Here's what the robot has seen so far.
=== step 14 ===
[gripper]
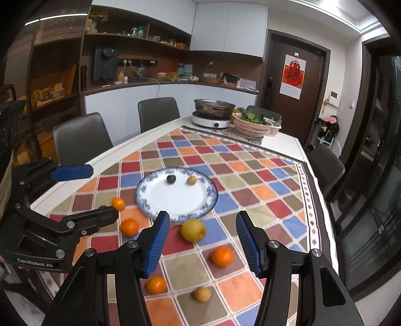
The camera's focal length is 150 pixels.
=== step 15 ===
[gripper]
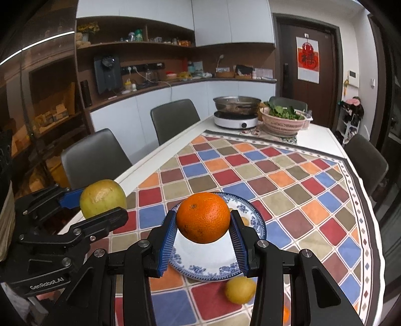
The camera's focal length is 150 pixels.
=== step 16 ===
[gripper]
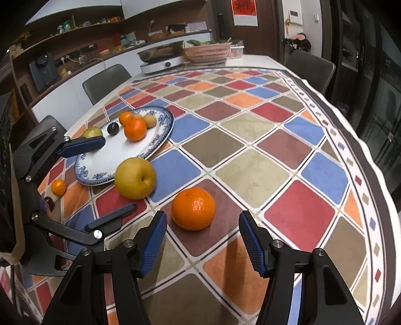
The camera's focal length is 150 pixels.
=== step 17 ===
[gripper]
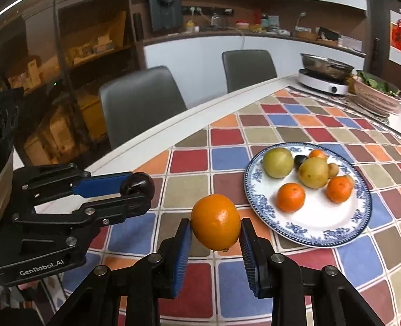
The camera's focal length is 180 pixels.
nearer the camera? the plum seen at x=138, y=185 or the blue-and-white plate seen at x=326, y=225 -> The nearer to the camera, of the plum seen at x=138, y=185 and the blue-and-white plate seen at x=326, y=225, is the plum.
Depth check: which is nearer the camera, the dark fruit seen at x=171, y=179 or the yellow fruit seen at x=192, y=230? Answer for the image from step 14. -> In the depth comparison of the dark fruit seen at x=171, y=179 and the yellow fruit seen at x=192, y=230, the closer one is the yellow fruit.
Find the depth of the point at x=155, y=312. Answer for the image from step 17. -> The point at x=155, y=312 sits 4.8 cm from the camera.
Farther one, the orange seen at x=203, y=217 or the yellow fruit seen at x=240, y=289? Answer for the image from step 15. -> Between the orange seen at x=203, y=217 and the yellow fruit seen at x=240, y=289, the one lying at greater depth is the yellow fruit.
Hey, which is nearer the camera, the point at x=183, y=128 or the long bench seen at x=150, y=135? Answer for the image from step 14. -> Comparing the point at x=183, y=128 with the long bench seen at x=150, y=135, the nearer to the camera is the long bench seen at x=150, y=135.
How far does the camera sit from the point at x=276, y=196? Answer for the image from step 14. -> The z-distance from the camera to the point at x=276, y=196 is 44.5 cm.
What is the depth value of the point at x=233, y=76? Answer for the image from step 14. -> Seen from the camera, the point at x=233, y=76 lies at a depth of 187.6 cm.
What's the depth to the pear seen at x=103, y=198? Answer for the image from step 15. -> The depth of the pear seen at x=103, y=198 is 11.1 cm.
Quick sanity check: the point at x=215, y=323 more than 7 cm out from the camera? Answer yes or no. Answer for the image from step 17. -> yes
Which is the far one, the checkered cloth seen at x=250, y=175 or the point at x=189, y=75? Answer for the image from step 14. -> Of the checkered cloth seen at x=250, y=175 and the point at x=189, y=75, the one with the larger depth is the point at x=189, y=75.
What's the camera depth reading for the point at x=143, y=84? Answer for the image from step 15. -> The point at x=143, y=84 appears at a camera distance of 133.9 cm.
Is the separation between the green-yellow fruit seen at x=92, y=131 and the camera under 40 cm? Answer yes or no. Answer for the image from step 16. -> yes
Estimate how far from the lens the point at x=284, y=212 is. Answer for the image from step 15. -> The depth at the point at x=284, y=212 is 32.6 cm.
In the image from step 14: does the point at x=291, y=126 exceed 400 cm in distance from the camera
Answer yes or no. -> no
